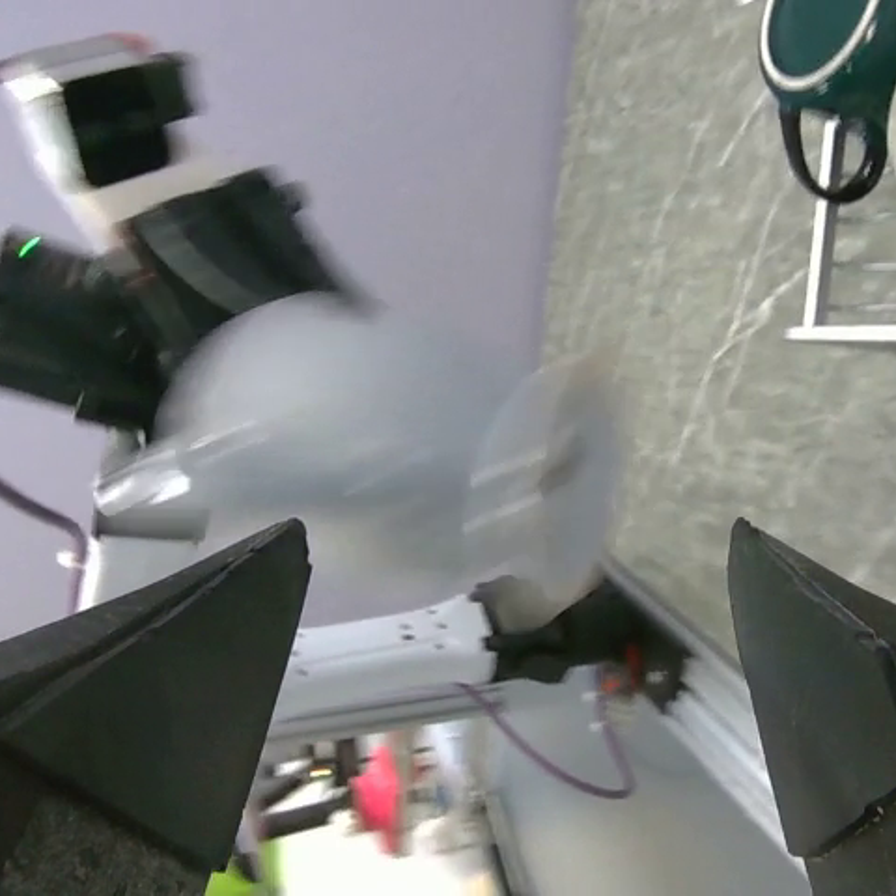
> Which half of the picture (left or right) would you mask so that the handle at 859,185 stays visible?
Left.
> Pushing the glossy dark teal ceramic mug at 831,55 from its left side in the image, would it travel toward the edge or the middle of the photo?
The edge.
